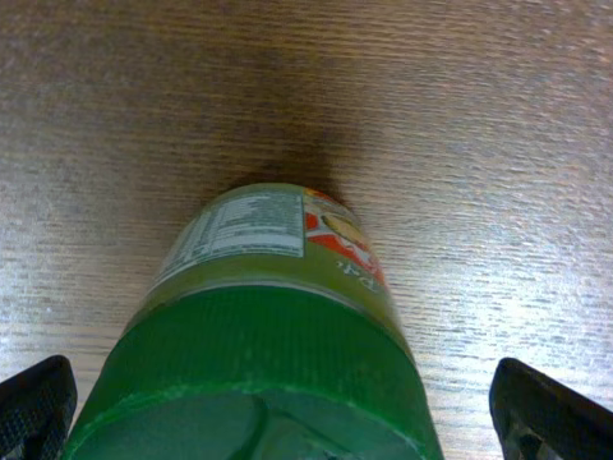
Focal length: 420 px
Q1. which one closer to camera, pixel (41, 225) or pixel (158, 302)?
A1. pixel (158, 302)

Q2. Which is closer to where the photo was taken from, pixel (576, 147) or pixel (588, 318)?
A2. pixel (576, 147)

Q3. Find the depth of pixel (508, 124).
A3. 12.1 cm

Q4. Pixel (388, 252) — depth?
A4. 13.8 cm

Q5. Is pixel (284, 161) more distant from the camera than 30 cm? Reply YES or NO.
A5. NO

